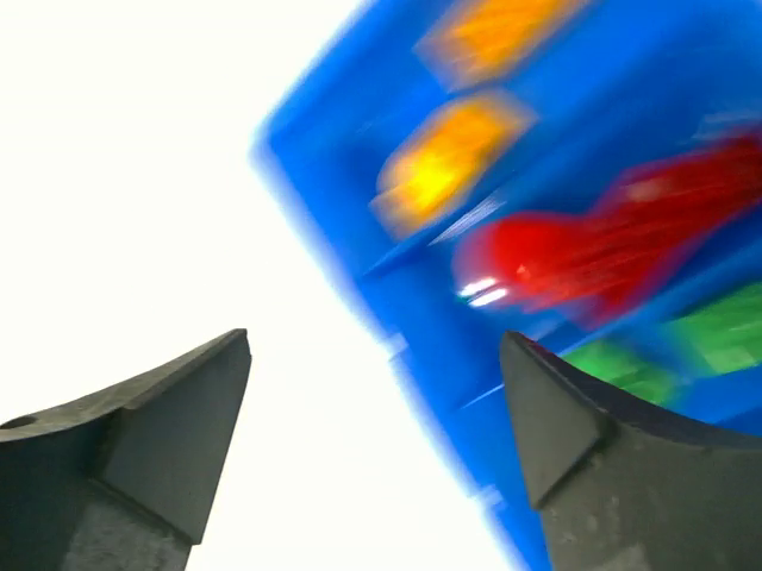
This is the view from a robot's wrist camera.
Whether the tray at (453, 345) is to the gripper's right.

yes

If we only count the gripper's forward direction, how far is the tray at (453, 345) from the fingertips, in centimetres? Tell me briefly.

The along-axis distance from the fingertips to the tray at (453, 345) works out to 6.6 centimetres.

